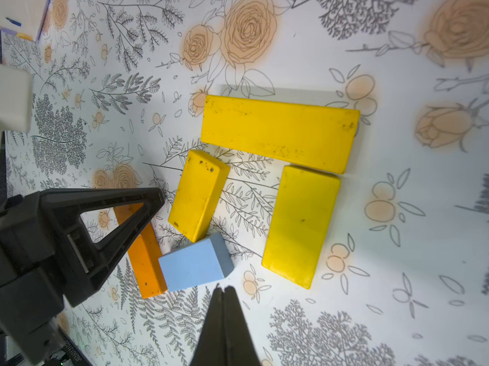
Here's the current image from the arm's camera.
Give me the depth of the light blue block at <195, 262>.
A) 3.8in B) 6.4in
B) 6.4in
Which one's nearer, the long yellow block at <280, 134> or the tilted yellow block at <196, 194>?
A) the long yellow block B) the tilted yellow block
A) the long yellow block
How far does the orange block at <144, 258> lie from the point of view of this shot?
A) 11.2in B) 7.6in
B) 7.6in
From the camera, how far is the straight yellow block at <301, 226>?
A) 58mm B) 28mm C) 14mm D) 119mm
D) 119mm
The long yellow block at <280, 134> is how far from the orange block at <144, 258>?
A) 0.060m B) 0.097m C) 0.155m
C) 0.155m
